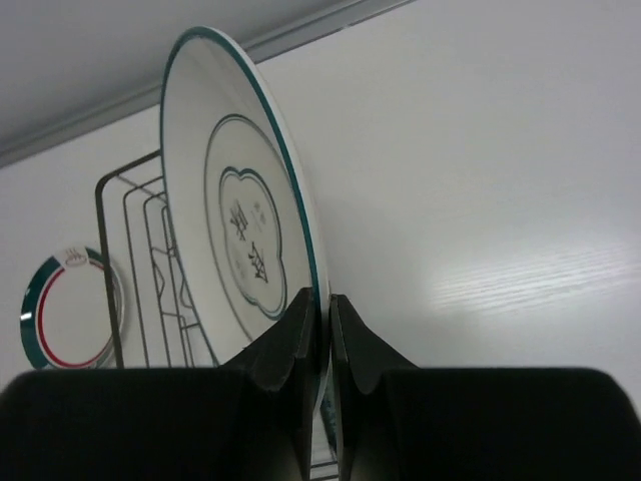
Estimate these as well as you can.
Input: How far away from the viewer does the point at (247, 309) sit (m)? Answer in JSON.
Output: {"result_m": 0.233}
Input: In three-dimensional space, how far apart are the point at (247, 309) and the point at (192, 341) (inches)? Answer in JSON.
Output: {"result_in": 13.0}
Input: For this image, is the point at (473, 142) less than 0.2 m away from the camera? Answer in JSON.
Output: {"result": false}
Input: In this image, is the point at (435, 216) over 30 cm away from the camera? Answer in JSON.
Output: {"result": true}
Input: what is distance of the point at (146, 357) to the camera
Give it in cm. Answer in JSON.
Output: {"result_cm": 53.8}
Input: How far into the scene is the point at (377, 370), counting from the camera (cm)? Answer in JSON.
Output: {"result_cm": 7.7}
